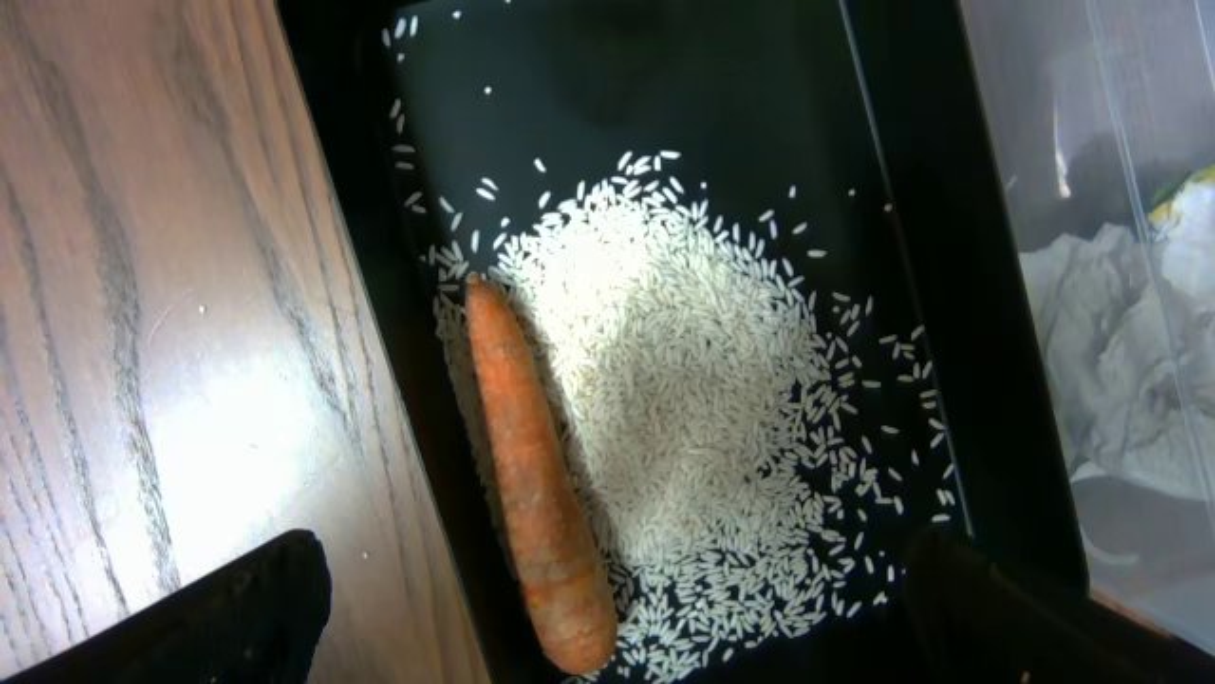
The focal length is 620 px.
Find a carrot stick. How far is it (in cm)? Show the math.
Location: (566, 591)
Opposite edges: (500, 486), (563, 465)
Size in the image = sqrt((563 - 500)^2 + (486 - 465)^2) = 66 px
Physical size: about 2.0 cm
Distance from the camera = focal length * physical size / size in the image = 620 * 2.0 / 66 = 18.8 cm
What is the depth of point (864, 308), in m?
0.22
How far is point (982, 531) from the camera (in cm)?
22.6
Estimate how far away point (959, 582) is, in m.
0.08
